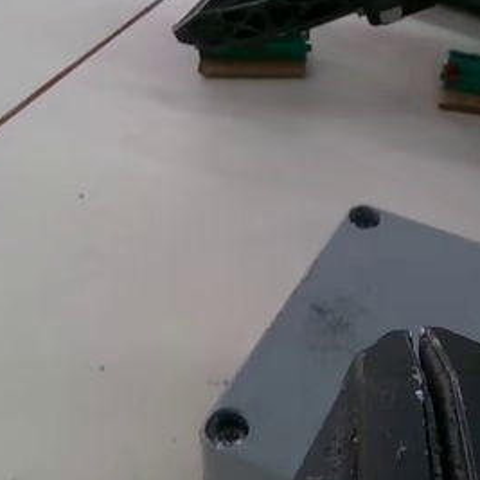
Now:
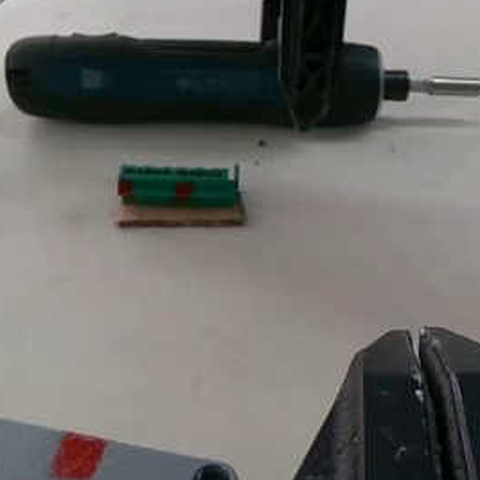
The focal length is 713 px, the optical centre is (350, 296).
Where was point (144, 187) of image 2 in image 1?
[469, 74]
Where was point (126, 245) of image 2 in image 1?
[452, 128]
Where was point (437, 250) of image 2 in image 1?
out of view
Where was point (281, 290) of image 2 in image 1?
out of view
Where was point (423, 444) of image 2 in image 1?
on the gripper
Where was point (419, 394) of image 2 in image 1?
on the gripper
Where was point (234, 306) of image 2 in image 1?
out of view
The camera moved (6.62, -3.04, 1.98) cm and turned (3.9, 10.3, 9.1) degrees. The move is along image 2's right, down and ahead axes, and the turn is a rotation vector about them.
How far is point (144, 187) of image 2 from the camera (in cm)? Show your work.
Same point in image 1: (469, 74)
Lens distortion: small
Without the rotation = (469, 74) rotated by (-3.9, -10.3, -9.1) degrees = (308, 122)
Disparity in x = 308 - 144 = 164 px
Pixels from centre = 308 - 350 = -42 px
Depth = (focal length * move right - pixels from centre * move ahead) / disparity = (713 * 6.62 - (-42) * 1.98) / 164 = (4720.06 - (-83.16)) / 164 = 4803.22 / 164 = 29.3 cm
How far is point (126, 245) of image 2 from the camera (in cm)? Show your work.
Same point in image 1: (452, 128)
Lens distortion: small
Without the rotation = (452, 128) rotated by (-3.9, -10.3, -9.1) degrees = (300, 176)
Disparity in x = 300 - 126 = 174 px
Pixels from centre = 300 - 350 = -50 px
Depth = (focal length * move right - pixels from centre * move ahead) / disparity = (713 * 6.62 - (-50) * 1.98) / 174 = (4720.06 - (-99)) / 174 = 4819.06 / 174 = 27.7 cm
